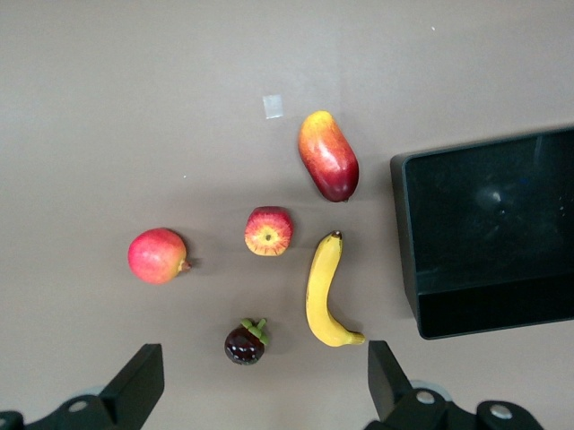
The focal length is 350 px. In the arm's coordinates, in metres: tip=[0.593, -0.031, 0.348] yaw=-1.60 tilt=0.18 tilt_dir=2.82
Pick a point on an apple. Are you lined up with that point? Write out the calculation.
Apple: at (270, 224)
Where the gripper would land: (295, 197)
Offset right in the picture ≈ -0.030 m
Offset up in the picture ≈ -0.023 m
Picture right, in the arm's axes = (cos(yaw), sin(yaw)) = (cos(-1.60), sin(-1.60)) = (-0.029, -1.000)
Picture up, in the arm's axes = (-sin(yaw), cos(yaw)) = (1.000, -0.029)
Move = offset right × picture right + offset up × picture up = -0.030 × (-0.029, -1.000) + (-0.023) × (1.000, -0.029) = (-0.022, 0.031) m
Target = tip + move = (0.593, -0.031) + (-0.022, 0.031) = (0.571, 0.000) m
Length of the move = √((-0.022)² + 0.031²) = 0.038 m
Lined up (within 0.02 m)? 0.038 ≥ 0.02, so no
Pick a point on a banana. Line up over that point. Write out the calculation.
Banana: at (326, 327)
Where the gripper would land: (295, 197)
Offset right in the picture ≈ 0.045 m
Offset up in the picture ≈ -0.193 m
Picture right, in the arm's axes = (cos(yaw), sin(yaw)) = (cos(-1.60), sin(-1.60)) = (-0.029, -1.000)
Picture up, in the arm's axes = (-sin(yaw), cos(yaw)) = (1.000, -0.029)
Move = offset right × picture right + offset up × picture up = 0.045 × (-0.029, -1.000) + (-0.193) × (1.000, -0.029) = (-0.194, -0.039) m
Target = tip + move = (0.593, -0.031) + (-0.194, -0.039) = (0.399, -0.070) m
Length of the move = √((-0.194)² + (-0.039)²) = 0.198 m
Lined up before the move (within 0.02 m)? 0.198 ≥ 0.02, so no
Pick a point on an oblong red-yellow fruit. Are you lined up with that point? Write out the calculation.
Oblong red-yellow fruit: at (327, 156)
Where the gripper would land: (295, 197)
Offset right in the picture ≈ 0.044 m
Offset up in the picture ≈ 0.063 m
Picture right, in the arm's axes = (cos(yaw), sin(yaw)) = (cos(-1.60), sin(-1.60)) = (-0.029, -1.000)
Picture up, in the arm's axes = (-sin(yaw), cos(yaw)) = (1.000, -0.029)
Move = offset right × picture right + offset up × picture up = 0.044 × (-0.029, -1.000) + 0.063 × (1.000, -0.029) = (0.062, -0.046) m
Target = tip + move = (0.593, -0.031) + (0.062, -0.046) = (0.655, -0.077) m
Length of the move = √(0.062² + (-0.046)²) = 0.077 m
Lined up (within 0.02 m)? 0.077 ≥ 0.02, so no
